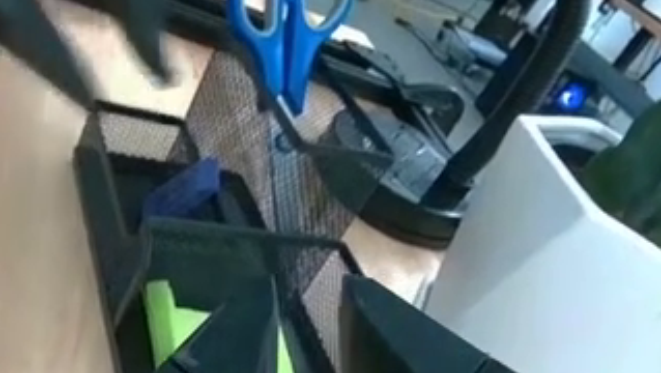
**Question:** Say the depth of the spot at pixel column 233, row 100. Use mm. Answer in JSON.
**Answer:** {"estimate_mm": 337}

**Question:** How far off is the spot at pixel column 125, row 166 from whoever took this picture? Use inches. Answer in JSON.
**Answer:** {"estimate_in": 14.0}

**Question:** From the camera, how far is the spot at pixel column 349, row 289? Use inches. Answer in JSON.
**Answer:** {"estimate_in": 4.0}

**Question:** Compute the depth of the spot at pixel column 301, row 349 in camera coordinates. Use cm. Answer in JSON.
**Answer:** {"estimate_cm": 31.9}

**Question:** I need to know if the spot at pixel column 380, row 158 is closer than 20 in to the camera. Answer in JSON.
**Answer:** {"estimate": true}

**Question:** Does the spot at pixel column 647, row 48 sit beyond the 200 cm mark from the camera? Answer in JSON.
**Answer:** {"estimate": true}

